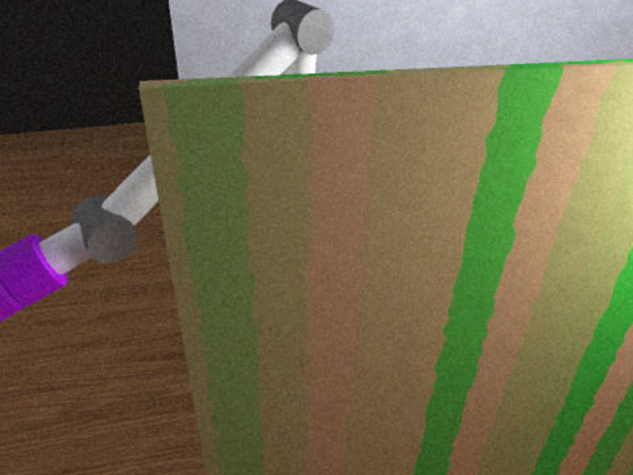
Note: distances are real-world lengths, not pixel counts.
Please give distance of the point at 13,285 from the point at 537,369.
Roughly 33.9 inches
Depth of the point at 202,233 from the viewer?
Roughly 26.3 inches
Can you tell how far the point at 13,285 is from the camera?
Roughly 25.0 inches
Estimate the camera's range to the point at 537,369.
Roughly 39.5 inches
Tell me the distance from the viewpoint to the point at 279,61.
Roughly 28.2 inches
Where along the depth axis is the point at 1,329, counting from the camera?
Roughly 89.5 inches
